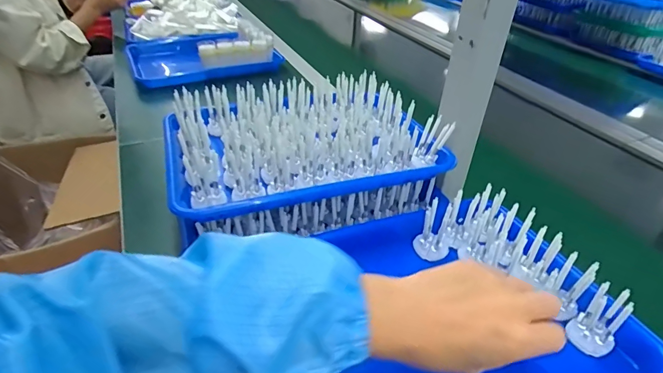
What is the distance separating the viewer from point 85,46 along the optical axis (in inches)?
41.75

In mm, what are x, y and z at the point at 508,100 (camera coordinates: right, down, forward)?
(522, -252, 1174)

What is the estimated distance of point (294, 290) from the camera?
24.8 cm

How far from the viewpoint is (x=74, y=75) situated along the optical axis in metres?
1.069

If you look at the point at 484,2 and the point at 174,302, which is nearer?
the point at 174,302

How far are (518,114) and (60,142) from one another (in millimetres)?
1281

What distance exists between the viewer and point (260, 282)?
0.248 m

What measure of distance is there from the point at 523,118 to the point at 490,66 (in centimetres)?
83.1

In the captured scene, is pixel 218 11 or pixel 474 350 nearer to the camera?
pixel 474 350

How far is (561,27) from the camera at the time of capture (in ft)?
4.093

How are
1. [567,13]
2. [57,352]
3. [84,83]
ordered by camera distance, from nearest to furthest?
[57,352] → [84,83] → [567,13]

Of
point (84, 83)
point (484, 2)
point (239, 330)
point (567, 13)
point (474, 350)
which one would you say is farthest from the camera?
point (567, 13)

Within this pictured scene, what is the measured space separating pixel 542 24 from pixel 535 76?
6.27 inches

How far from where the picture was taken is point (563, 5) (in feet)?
4.055

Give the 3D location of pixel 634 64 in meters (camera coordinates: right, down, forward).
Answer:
(0.793, -0.321, 1.044)

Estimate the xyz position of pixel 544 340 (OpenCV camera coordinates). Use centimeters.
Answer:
(15.0, 10.8, 28.0)

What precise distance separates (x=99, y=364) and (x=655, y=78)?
1313 millimetres

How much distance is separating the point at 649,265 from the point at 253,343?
152.5cm

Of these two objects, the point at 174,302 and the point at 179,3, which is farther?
the point at 179,3

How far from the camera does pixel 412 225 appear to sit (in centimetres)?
46.0

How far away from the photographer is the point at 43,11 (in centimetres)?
100.7

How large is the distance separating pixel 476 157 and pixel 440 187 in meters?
0.791

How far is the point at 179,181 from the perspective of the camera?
0.446 meters
